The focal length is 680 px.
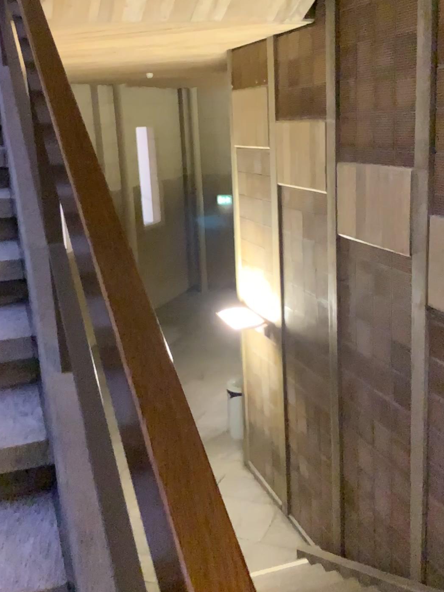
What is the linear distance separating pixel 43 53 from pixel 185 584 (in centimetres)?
103

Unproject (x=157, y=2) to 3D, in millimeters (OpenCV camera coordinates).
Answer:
(-457, -2079, 4727)

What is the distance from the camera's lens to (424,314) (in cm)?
448

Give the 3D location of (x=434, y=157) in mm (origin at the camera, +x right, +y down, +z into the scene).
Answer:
(1303, -846, 4127)

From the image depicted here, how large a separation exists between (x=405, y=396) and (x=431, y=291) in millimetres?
909

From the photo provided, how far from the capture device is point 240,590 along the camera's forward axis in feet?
1.50

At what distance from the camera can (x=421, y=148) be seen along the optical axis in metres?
4.21

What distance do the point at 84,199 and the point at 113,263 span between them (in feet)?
0.47

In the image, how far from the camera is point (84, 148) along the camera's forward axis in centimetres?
97

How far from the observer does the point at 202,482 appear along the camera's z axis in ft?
1.72

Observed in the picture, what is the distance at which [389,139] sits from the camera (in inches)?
179

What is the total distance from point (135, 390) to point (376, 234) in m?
4.40

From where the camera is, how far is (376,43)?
4.53 metres

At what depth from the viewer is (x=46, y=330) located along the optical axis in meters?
1.68

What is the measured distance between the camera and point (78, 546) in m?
1.33

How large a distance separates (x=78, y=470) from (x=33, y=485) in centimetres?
38

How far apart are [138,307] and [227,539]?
277 mm

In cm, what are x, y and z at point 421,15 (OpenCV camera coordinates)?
(119, -168, 398)
